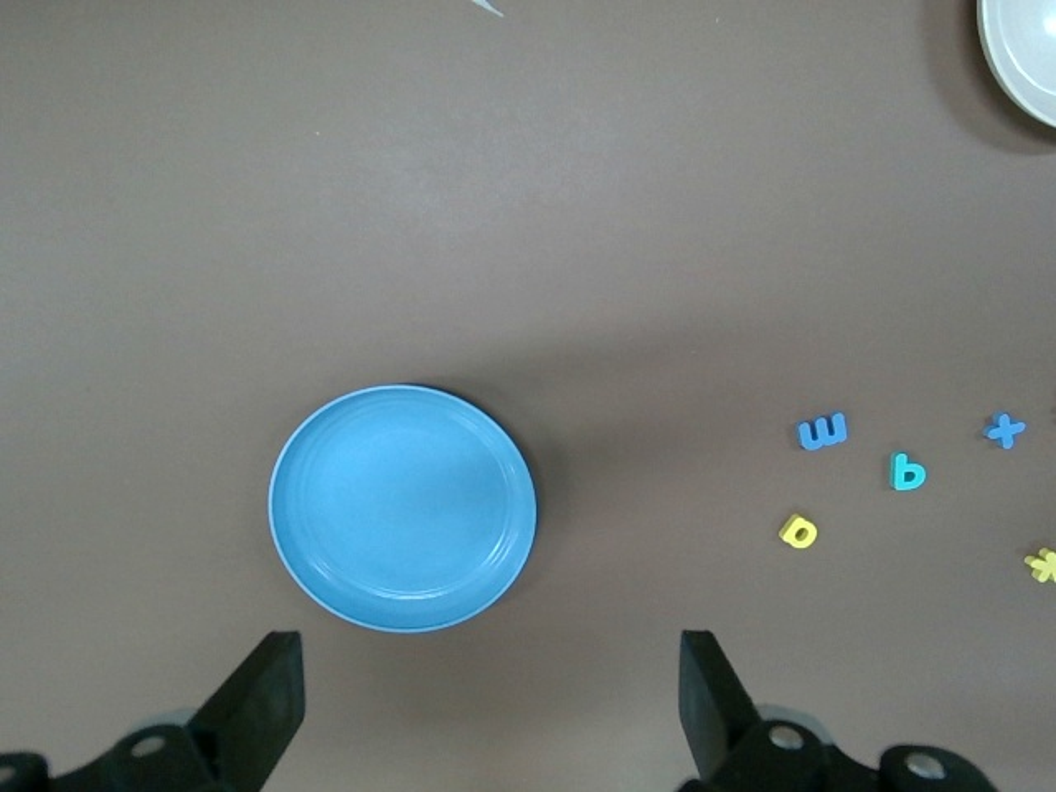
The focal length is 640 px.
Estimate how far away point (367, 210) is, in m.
0.449
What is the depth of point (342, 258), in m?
0.456
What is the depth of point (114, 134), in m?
0.430
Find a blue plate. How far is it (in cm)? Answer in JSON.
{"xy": [401, 502], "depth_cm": 49.4}
